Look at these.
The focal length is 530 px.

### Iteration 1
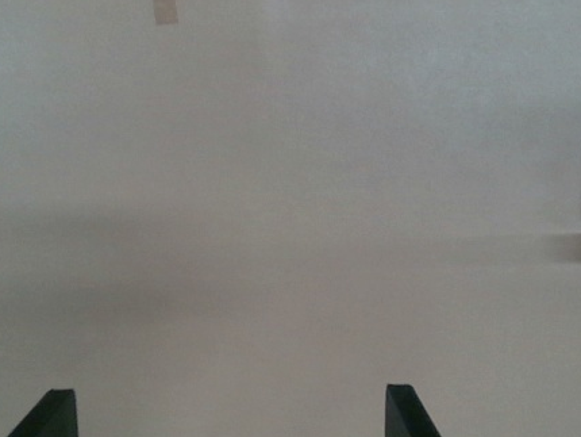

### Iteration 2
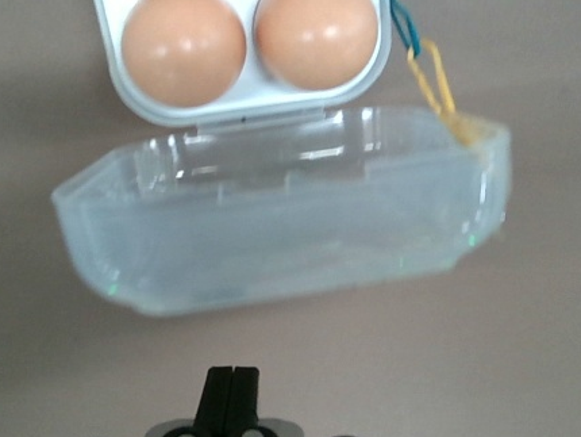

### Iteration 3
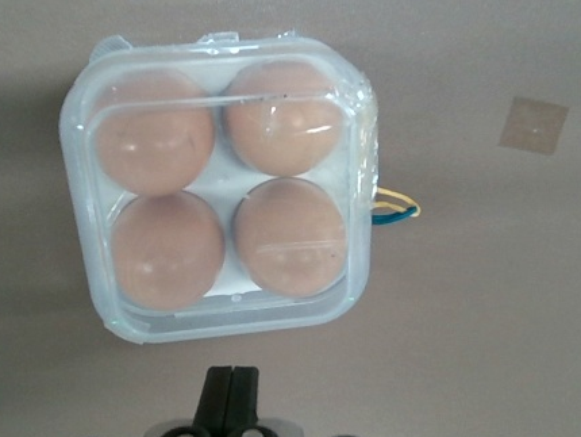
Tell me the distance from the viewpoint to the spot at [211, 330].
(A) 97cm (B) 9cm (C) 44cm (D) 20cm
(D)
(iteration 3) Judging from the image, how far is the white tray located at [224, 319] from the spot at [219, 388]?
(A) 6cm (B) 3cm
(A)
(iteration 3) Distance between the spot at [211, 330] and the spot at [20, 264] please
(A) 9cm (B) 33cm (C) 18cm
(A)
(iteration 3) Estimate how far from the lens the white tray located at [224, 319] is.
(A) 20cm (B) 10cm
(A)
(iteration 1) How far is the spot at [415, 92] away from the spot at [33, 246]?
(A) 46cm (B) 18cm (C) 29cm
(A)
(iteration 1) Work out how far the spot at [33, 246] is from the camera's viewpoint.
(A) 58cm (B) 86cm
(A)
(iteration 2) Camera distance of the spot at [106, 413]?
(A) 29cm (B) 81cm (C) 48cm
(A)
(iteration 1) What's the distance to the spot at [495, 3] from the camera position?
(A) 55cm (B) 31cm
(A)
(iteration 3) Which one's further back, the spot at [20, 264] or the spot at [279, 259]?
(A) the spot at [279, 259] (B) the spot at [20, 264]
(B)
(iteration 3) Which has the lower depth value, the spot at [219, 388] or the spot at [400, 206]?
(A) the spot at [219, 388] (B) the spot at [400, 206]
(A)
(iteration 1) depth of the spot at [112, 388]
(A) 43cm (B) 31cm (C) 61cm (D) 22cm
(C)
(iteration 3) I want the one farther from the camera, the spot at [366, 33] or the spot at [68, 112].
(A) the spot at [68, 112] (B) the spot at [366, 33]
(B)
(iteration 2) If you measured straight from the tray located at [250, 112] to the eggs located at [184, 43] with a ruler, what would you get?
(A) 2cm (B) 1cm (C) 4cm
(C)
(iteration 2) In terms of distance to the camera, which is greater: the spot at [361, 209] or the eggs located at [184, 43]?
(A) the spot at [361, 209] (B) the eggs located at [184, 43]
(B)
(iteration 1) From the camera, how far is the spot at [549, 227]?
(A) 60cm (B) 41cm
(A)
